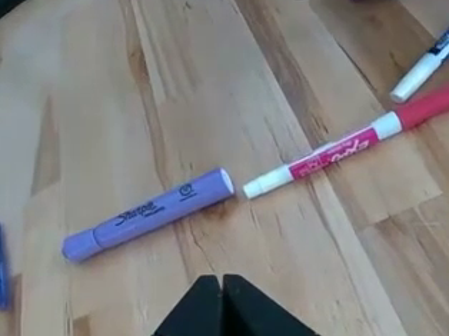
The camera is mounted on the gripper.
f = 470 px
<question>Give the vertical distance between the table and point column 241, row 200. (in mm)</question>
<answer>0 millimetres</answer>
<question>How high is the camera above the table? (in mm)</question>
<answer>218 millimetres</answer>
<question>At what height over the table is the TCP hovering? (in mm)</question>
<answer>123 millimetres</answer>
